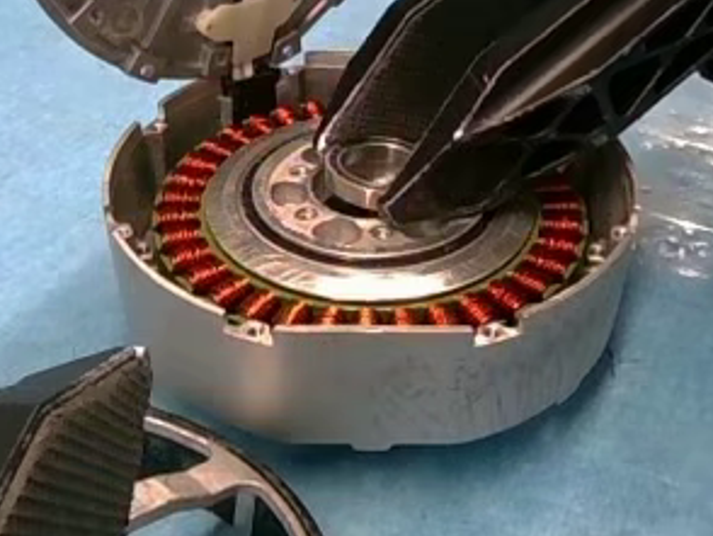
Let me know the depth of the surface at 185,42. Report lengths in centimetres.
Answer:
17.6cm
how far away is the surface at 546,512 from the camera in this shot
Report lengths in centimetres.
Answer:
14.5cm
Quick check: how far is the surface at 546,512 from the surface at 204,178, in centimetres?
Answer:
8.1cm
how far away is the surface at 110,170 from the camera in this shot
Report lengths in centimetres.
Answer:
15.8cm
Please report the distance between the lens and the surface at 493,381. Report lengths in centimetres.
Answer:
13.6cm
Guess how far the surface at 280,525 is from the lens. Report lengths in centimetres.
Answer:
13.1cm
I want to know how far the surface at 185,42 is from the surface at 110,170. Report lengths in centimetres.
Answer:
3.2cm
